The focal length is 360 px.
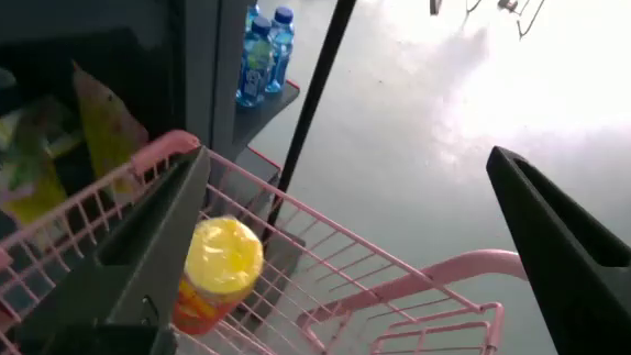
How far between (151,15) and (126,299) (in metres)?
0.39

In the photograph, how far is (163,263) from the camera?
0.283 ft

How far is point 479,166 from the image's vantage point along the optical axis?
1.76 metres

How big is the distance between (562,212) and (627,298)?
2.8 centimetres

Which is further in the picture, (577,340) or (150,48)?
(150,48)

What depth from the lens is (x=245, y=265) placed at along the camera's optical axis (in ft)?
1.06

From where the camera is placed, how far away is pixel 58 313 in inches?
2.57

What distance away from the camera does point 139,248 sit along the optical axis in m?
0.08

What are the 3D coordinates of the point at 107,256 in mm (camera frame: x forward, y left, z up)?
(79, 45, -17)

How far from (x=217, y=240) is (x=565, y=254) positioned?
28.8cm

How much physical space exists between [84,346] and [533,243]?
100mm

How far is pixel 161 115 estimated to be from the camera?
51.8 centimetres

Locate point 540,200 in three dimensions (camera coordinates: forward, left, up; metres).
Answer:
(0.090, -0.057, -0.006)

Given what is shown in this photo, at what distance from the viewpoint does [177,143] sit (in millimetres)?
457

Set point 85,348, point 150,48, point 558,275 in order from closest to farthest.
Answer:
point 85,348
point 558,275
point 150,48

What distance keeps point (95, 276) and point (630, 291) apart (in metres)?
0.10

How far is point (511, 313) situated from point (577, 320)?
1.47 m

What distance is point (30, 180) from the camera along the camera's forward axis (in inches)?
17.96

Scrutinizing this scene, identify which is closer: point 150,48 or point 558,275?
point 558,275

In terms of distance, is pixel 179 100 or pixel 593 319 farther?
pixel 179 100

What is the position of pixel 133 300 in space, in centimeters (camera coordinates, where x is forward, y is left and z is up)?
(7.2, 3.6, -2.5)

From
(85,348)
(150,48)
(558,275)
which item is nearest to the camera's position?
(85,348)

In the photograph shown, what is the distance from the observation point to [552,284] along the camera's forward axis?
3.32 inches
